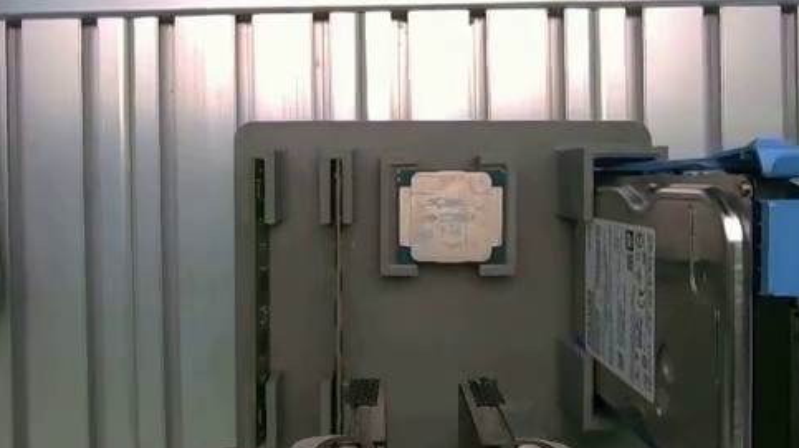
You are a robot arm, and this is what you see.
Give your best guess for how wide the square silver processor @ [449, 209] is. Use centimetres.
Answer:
Approximately 4.9 centimetres.
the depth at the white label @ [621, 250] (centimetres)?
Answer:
Its depth is about 25.5 centimetres.
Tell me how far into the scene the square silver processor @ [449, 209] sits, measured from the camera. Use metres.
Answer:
Around 0.308 metres.
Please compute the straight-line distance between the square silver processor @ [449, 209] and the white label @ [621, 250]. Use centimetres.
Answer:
My estimate is 8.2 centimetres.
